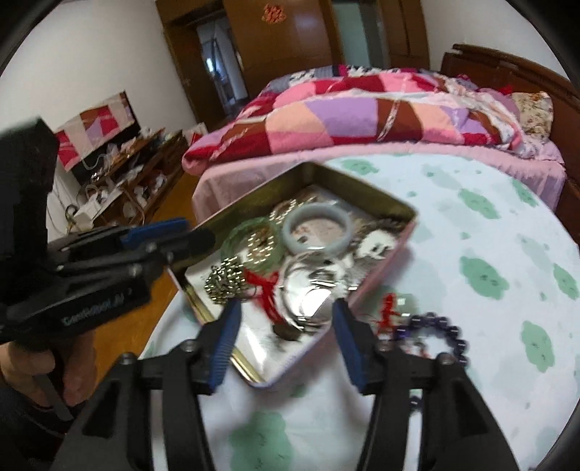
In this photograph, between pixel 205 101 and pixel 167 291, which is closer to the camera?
pixel 167 291

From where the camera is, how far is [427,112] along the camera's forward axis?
1.987ft

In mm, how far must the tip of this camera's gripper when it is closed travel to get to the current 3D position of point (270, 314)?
60

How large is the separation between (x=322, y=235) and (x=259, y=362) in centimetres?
14.2

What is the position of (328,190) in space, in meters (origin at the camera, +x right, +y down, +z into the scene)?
(0.057, -0.071, 0.268)

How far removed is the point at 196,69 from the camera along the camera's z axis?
8.202 feet

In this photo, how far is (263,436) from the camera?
11.8 cm

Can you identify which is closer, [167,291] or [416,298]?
[416,298]

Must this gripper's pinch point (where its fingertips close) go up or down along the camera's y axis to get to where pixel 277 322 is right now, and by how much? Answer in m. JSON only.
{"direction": "down", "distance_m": 0.026}

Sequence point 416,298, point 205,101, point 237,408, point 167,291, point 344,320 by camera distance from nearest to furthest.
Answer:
point 344,320, point 237,408, point 416,298, point 167,291, point 205,101

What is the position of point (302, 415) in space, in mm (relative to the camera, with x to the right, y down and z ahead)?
(14, 124, 128)

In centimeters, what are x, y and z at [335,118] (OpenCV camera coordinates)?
(17.9, -43.9, 65.2)

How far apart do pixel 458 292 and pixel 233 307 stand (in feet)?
0.645

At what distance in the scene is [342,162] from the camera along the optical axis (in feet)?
1.069

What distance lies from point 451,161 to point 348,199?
225mm

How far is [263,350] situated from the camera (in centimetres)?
16.5

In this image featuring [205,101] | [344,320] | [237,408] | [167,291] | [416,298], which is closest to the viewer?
[344,320]

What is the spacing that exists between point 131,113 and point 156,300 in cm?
180.4

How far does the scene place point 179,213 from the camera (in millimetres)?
1525

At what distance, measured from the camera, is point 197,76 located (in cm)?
257.5

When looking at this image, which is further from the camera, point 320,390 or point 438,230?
point 438,230

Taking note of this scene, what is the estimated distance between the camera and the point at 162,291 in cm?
105.1

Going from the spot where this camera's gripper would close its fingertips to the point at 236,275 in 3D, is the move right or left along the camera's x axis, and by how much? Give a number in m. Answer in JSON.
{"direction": "left", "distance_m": 0.044}

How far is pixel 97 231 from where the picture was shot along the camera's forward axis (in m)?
0.127

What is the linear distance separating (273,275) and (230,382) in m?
0.105

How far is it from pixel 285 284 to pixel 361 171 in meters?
0.207

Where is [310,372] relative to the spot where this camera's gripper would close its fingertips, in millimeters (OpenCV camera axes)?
(20, 60, 22)
